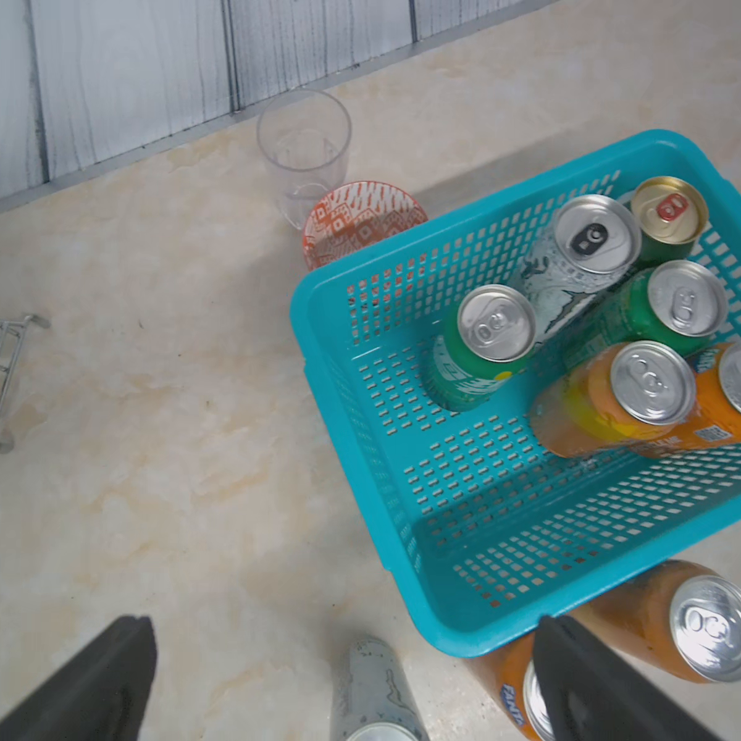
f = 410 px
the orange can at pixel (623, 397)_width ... 2.4 inches
